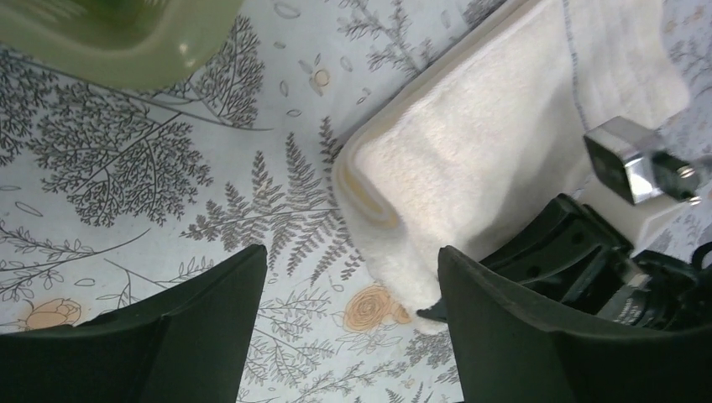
how far is the towel at <453, 167> in front of gripper along the direction its pointing
I need it in cm. Digits only.
8.1
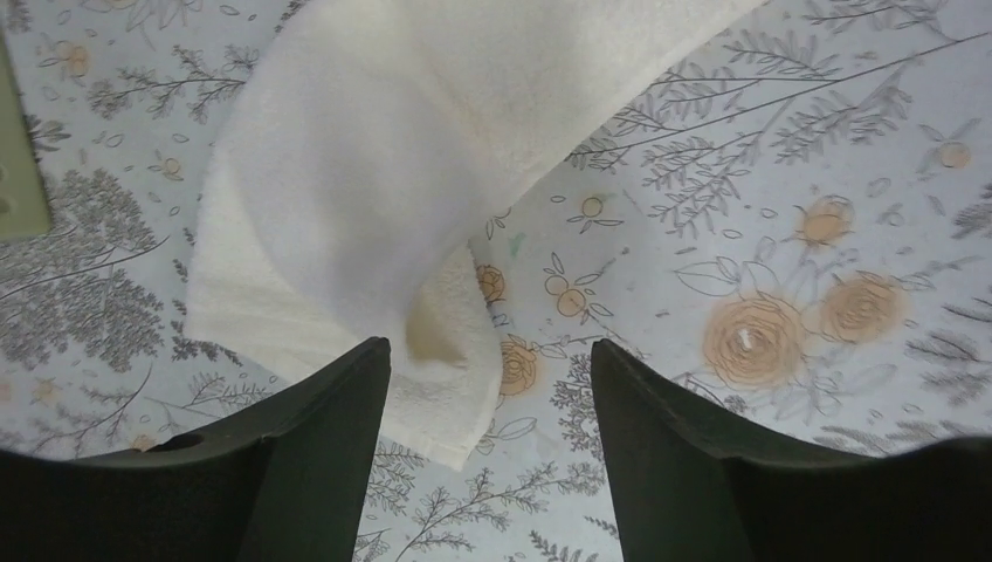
how far is the long cream-white cloth towel at <418, 102> in front of gripper along the direction its pointing
I need it in cm. Digits only.
10.0
